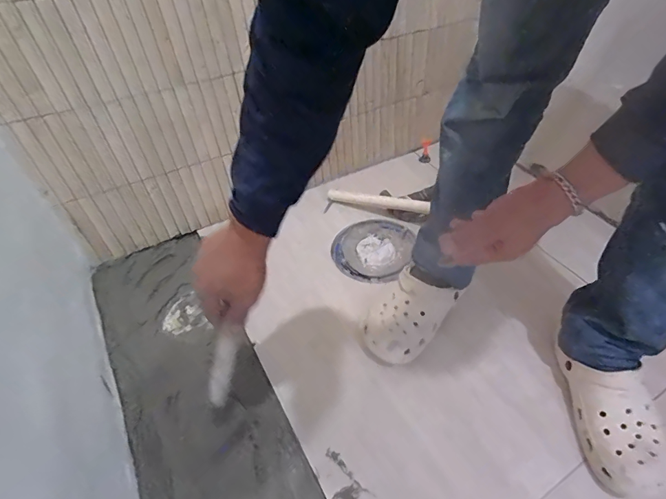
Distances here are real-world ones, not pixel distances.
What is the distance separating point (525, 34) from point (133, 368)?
2.483 feet

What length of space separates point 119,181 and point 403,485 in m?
0.712

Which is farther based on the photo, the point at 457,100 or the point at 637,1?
the point at 637,1

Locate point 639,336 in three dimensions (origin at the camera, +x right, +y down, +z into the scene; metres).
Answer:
(0.396, 0.112, 0.478)

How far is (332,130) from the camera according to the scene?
1.297ft

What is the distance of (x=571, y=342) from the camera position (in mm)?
548

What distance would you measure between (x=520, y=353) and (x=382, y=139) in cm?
64.6

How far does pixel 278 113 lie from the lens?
1.190ft

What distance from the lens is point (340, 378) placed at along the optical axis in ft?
2.114

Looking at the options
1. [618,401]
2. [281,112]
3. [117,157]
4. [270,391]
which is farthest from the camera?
[117,157]

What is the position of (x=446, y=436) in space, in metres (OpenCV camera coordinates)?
(0.169, 0.276, 0.578)

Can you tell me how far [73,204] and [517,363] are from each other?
0.826 meters

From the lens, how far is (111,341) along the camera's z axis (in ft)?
2.439

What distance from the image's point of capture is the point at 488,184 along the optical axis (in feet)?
2.002

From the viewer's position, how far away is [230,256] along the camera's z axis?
0.461 meters

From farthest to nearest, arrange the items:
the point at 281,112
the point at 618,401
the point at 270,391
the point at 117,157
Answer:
the point at 117,157
the point at 270,391
the point at 618,401
the point at 281,112

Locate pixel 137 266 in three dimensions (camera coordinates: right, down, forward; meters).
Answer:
(-0.402, 0.035, 0.881)

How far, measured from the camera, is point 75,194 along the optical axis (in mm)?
760

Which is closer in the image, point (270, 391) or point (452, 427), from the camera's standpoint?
point (452, 427)

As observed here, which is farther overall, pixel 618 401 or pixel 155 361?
pixel 155 361

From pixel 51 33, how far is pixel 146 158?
0.751 ft

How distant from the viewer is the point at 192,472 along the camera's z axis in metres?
0.574

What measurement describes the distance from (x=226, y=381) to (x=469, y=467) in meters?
0.356
